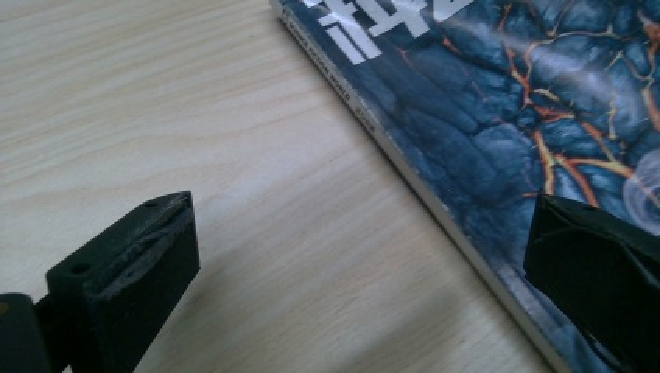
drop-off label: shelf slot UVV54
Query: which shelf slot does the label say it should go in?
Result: it should go in shelf slot UVV54.
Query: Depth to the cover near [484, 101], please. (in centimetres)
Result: 14.6 cm
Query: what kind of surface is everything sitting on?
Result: it's a light wood-grain surface, like a tabletop.
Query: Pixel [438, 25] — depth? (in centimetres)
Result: 15.7 cm
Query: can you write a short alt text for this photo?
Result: a magazine with a dark blue cover and glowing orange cracks lies on a pale wooden surface between two black gripper fingers.
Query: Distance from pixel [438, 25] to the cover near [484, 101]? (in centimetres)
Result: 4.3 cm
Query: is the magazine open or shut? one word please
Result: shut
